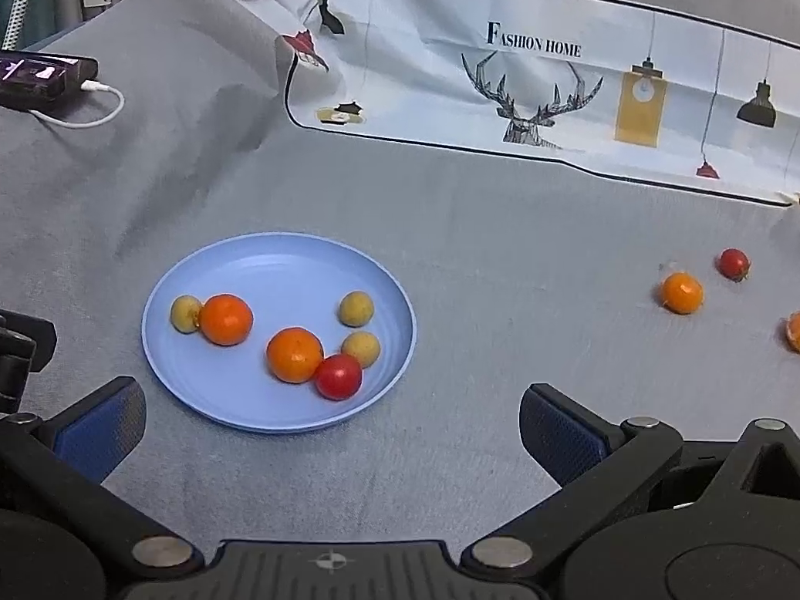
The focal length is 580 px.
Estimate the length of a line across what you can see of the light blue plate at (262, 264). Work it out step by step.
True span ≈ 19.8 cm
Opposite edges: (140, 333), (416, 333)
Span in pixels = 416 - 140 = 276 px
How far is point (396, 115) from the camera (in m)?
0.737
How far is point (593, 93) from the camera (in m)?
0.682
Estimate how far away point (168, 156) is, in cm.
49.0
